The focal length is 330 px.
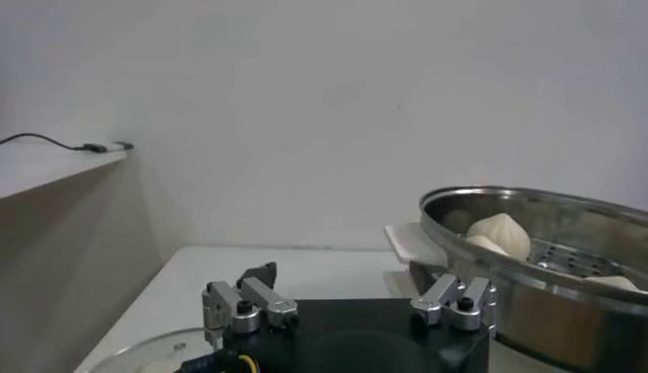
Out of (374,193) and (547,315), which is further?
(374,193)

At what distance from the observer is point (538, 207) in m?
0.470

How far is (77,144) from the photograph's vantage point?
0.663 metres

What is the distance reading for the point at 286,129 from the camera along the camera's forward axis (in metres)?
0.681

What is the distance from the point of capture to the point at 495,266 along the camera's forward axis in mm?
263

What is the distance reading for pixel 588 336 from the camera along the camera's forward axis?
0.765 ft

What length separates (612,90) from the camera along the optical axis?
700mm

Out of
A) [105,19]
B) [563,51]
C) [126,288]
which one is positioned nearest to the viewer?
[105,19]

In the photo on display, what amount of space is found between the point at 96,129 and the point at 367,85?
54.7cm

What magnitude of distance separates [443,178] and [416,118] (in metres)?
0.150

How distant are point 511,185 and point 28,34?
3.314 feet

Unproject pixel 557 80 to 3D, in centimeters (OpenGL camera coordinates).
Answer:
(48.0, 22.7, -68.7)

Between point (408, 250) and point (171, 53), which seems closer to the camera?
point (408, 250)

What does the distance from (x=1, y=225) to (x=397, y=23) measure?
0.909 meters

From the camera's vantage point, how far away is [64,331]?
769 mm

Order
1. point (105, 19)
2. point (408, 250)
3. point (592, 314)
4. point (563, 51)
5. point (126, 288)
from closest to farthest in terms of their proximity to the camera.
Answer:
1. point (592, 314)
2. point (408, 250)
3. point (105, 19)
4. point (563, 51)
5. point (126, 288)

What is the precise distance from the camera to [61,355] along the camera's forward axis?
0.784 m

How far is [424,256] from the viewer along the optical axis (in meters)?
0.309

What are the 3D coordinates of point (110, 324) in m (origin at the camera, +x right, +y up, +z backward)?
(-0.509, -0.317, -0.774)

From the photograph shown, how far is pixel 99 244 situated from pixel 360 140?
61.1cm

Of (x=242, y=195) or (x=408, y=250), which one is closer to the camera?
(x=408, y=250)

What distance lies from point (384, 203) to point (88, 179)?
624mm

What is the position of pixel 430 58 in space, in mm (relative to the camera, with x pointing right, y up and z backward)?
(206, 261, -660)
